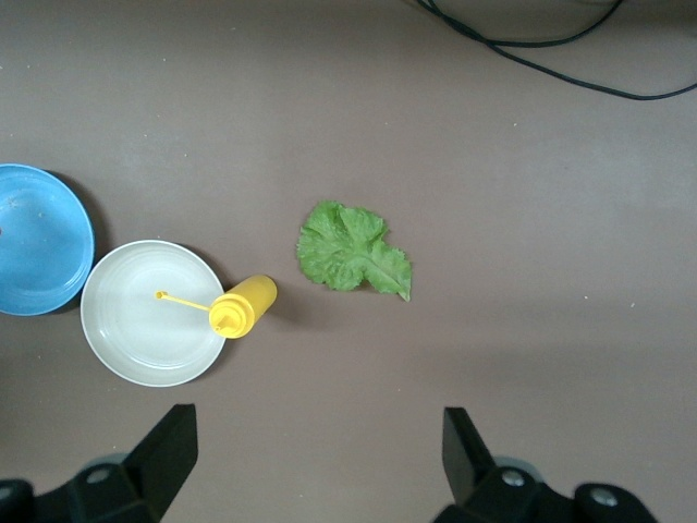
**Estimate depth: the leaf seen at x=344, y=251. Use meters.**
approx. 0.551 meters

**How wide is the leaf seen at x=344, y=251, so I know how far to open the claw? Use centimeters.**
approx. 14.4 centimeters

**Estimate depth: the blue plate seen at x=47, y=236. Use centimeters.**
approx. 55.8 centimeters

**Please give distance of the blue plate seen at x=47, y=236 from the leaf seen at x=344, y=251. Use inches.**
approx. 15.7 inches

